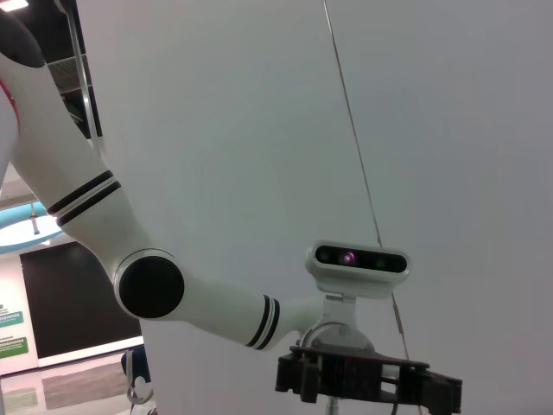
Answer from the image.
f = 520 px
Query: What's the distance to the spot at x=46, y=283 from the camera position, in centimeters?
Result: Around 415.6 cm
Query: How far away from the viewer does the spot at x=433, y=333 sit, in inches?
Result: Around 31.1 in
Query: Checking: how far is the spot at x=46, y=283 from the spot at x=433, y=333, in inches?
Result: Around 156.6 in
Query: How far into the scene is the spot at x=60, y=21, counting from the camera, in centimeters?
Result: Around 309.6 cm
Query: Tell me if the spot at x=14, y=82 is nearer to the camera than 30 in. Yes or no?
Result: Yes
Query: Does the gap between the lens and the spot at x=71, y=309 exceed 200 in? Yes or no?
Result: No
